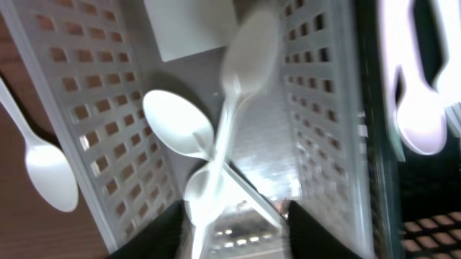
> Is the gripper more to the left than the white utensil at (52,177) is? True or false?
false
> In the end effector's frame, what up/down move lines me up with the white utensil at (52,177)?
down by 4.6 cm
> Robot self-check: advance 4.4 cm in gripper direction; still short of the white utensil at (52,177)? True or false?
true
